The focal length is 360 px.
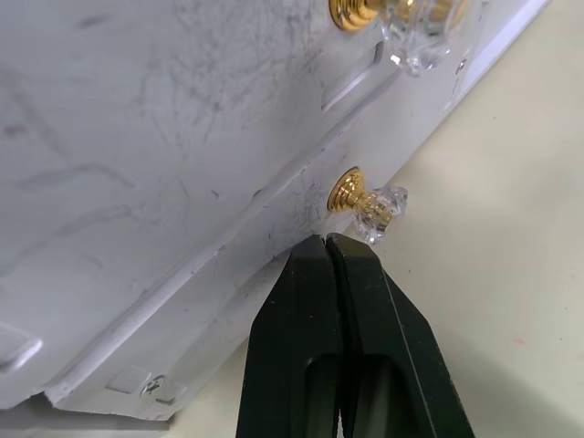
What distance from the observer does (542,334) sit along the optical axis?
0.110m

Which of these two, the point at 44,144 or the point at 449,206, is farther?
the point at 449,206

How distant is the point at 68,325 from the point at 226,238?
29 mm

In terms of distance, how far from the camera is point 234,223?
0.221 ft

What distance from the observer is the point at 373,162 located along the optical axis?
0.336 feet

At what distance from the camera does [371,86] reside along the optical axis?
7.8 centimetres

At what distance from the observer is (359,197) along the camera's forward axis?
0.095 meters

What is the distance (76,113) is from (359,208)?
71mm

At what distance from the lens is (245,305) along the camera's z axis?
0.093 meters

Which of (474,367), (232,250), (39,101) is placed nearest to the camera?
(39,101)

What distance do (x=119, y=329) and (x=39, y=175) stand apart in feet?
0.116

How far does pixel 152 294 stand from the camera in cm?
6.4

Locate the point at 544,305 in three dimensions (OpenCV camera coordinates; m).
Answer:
(0.081, 0.028, 0.114)

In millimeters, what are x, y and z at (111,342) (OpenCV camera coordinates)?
(-31, 22, 62)

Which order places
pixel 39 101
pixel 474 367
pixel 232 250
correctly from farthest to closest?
pixel 474 367 > pixel 232 250 > pixel 39 101

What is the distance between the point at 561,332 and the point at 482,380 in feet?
0.098

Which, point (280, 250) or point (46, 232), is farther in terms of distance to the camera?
point (280, 250)

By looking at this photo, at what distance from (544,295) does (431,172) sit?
0.058m

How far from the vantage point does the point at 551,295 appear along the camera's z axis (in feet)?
0.378

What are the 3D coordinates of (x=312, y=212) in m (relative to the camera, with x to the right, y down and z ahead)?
(0.005, -0.001, 0.088)

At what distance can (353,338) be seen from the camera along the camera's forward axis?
0.198 ft

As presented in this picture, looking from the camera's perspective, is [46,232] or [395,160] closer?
[46,232]

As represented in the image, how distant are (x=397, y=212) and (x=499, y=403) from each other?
64 mm
